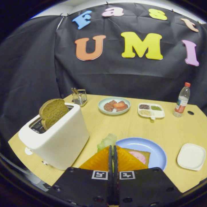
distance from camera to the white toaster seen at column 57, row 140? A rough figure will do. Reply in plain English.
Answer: The z-distance from the camera to the white toaster seen at column 57, row 140 is 7in.
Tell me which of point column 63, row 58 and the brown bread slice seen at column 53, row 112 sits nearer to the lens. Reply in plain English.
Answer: Of the two, point column 63, row 58 and the brown bread slice seen at column 53, row 112, the one nearest the camera is the brown bread slice seen at column 53, row 112.
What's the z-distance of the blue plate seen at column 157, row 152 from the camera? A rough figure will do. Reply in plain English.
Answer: The z-distance from the camera to the blue plate seen at column 157, row 152 is 9in.
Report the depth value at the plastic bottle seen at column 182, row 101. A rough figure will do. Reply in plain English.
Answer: The scene depth at the plastic bottle seen at column 182, row 101 is 15in.
